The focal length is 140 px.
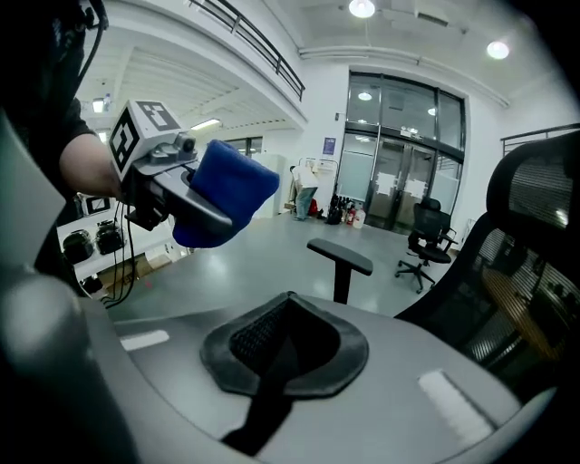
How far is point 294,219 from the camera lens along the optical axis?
3352mm

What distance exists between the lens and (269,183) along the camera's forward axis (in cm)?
14.3

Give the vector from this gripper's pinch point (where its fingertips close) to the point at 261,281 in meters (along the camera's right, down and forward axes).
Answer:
(-0.291, 0.528, 1.272)

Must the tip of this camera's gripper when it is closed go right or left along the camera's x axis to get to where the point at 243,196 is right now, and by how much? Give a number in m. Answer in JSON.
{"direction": "left", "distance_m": 0.043}

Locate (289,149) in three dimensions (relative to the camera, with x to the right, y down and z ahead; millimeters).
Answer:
(-1, -2161, 3571)

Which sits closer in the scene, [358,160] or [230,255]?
[230,255]

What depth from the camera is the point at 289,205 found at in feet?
13.144

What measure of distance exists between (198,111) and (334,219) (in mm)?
4221

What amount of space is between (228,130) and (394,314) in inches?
245.97

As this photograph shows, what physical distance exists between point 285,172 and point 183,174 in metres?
3.982

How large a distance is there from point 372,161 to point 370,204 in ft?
3.686

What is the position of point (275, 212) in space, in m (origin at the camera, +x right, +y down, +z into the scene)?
(-0.407, -0.422, 4.054)

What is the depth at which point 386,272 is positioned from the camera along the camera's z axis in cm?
163.8

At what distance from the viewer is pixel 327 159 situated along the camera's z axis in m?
3.231

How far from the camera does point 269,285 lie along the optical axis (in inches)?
52.86

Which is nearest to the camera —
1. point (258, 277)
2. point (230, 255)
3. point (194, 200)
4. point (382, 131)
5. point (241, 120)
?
point (194, 200)

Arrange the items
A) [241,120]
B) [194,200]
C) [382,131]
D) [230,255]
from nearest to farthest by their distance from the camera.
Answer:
[194,200] < [230,255] < [382,131] < [241,120]

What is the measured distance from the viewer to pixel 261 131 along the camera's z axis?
3.736 metres

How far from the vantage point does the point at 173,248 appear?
192.0cm

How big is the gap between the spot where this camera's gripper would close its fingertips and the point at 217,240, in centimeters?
11.4

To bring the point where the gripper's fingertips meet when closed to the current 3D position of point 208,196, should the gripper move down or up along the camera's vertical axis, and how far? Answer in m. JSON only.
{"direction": "up", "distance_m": 0.086}

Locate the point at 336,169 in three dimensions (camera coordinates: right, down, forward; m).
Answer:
(1.168, -1.409, 3.165)

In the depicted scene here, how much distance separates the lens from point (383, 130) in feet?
8.543

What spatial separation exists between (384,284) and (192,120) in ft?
17.575

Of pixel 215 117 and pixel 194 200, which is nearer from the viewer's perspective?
pixel 194 200

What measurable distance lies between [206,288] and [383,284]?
1984 millimetres

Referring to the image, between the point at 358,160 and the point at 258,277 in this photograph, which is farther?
the point at 358,160
